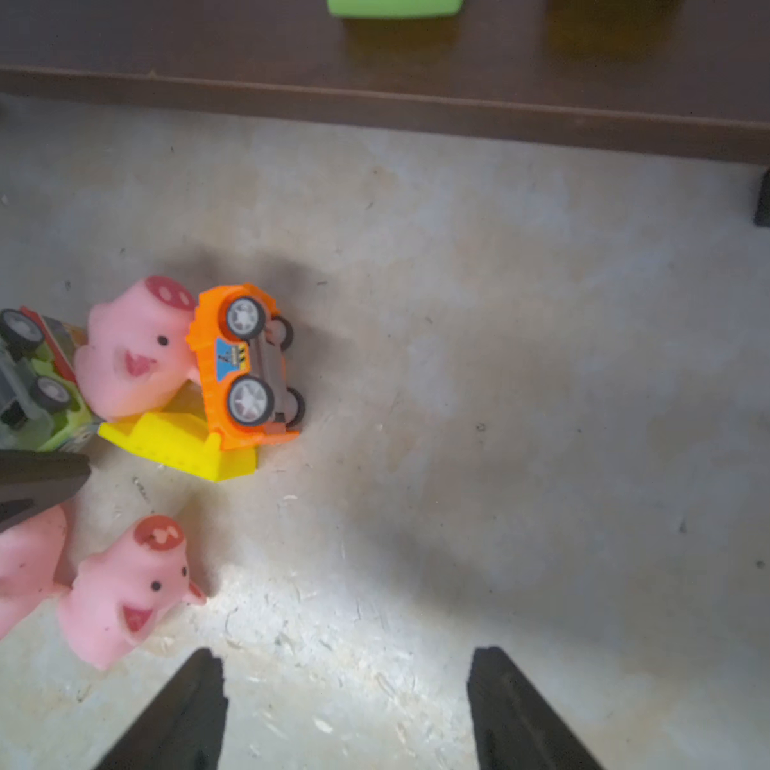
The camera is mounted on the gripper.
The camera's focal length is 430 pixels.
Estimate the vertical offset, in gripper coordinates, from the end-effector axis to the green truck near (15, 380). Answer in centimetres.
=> It's 3.6 centimetres up.
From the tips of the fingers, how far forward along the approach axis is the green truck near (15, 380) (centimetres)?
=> 5.4 centimetres more.
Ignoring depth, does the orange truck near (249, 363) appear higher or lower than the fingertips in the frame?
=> In the frame, the orange truck near (249, 363) appears higher than the fingertips.
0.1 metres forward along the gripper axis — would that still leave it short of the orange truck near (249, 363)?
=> no
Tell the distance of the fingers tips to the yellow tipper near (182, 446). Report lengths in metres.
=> About 0.072 metres straight-line.
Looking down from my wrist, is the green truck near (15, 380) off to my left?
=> yes
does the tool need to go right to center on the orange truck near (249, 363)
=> no
